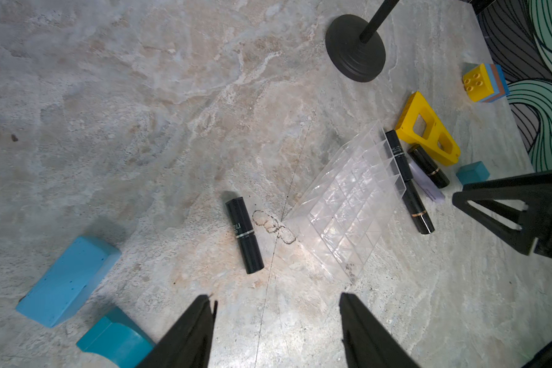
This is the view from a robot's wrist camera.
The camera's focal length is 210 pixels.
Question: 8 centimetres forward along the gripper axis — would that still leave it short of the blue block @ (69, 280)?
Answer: No.

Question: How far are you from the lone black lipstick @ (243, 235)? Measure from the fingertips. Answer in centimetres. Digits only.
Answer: 12.6

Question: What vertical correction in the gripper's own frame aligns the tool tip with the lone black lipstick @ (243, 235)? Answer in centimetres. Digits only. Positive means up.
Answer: -5.2

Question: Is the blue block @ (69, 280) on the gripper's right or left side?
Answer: left

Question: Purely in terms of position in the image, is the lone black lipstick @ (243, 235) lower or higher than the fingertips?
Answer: Higher.

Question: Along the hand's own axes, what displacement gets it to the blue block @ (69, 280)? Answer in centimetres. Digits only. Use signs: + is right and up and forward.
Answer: [-16.0, -4.4, 5.0]

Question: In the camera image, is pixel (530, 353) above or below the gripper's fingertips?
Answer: Below.

